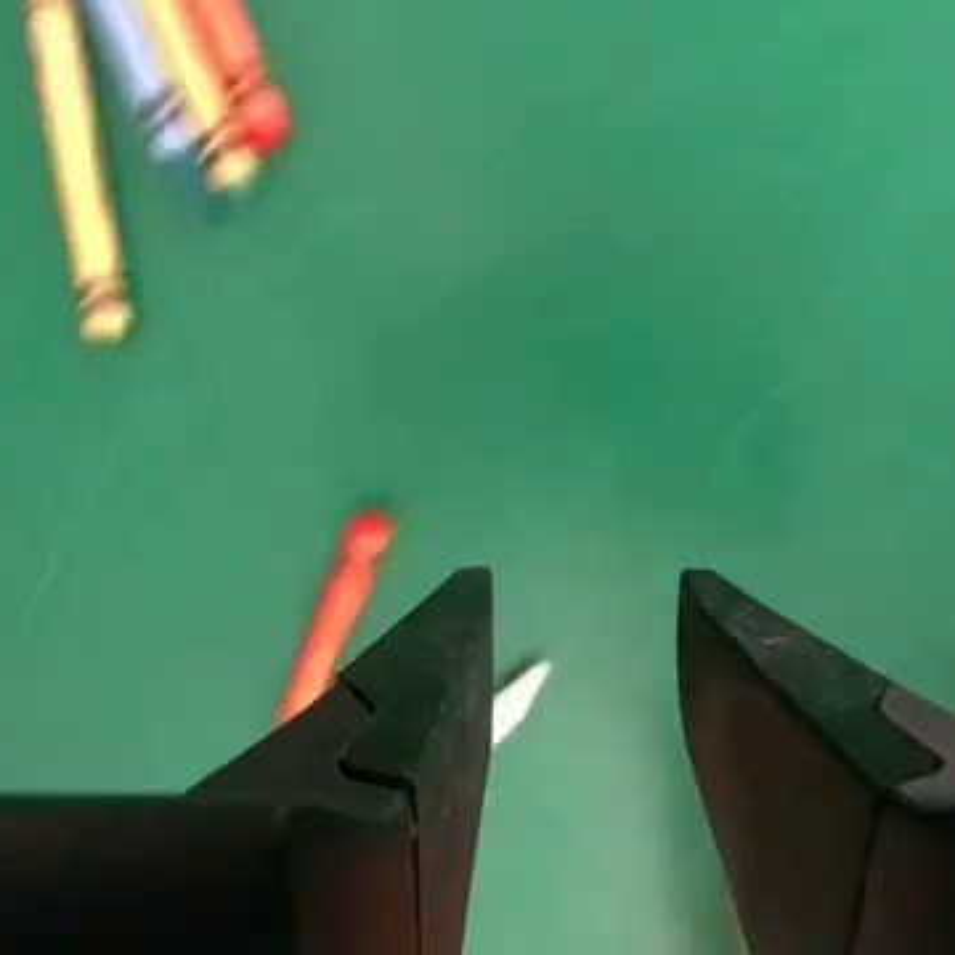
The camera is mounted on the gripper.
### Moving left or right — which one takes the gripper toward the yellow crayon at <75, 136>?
left

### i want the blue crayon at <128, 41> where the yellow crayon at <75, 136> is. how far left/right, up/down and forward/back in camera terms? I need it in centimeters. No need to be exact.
left by 1 cm, down by 2 cm, forward by 0 cm

